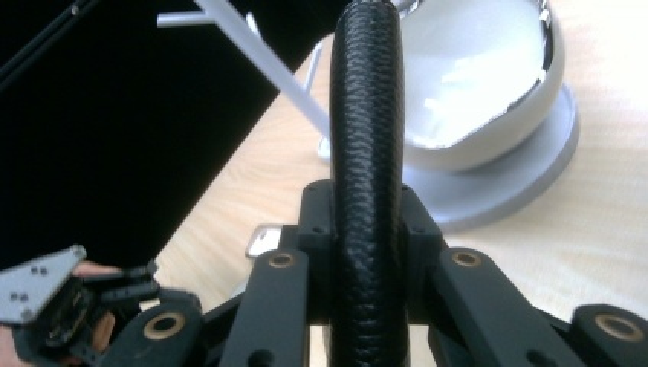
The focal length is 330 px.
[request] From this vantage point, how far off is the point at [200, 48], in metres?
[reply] 0.92
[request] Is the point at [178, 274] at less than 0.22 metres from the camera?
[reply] No.
